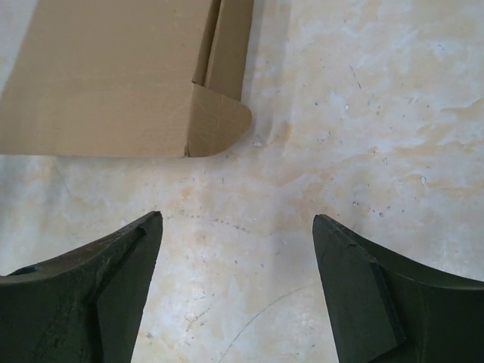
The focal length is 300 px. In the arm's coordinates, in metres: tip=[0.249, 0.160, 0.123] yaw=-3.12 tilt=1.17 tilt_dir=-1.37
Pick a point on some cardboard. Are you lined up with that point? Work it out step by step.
Cardboard: pixel (115, 77)
Spot straight below the gripper: (288, 239)
Gap right in the image ≈ -0.137 m
Gap up in the image ≈ 0.145 m
Image right, in the arm's axes = (cos(yaw), sin(yaw)) = (cos(-3.12), sin(-3.12)) = (-1.000, -0.022)
Image up, in the arm's axes = (-sin(yaw), cos(yaw)) = (0.022, -1.000)
Move = gap right × image right + gap up × image up = -0.137 × (-1.000, -0.022) + 0.145 × (0.022, -1.000) = (0.140, -0.142) m
Goal = tip + move = (0.249, 0.160) + (0.140, -0.142) = (0.389, 0.018) m
Length of the move = √(0.140² + (-0.142)²) = 0.199 m
Lined up (within 0.02 m)? 0.199 ≥ 0.02, so no
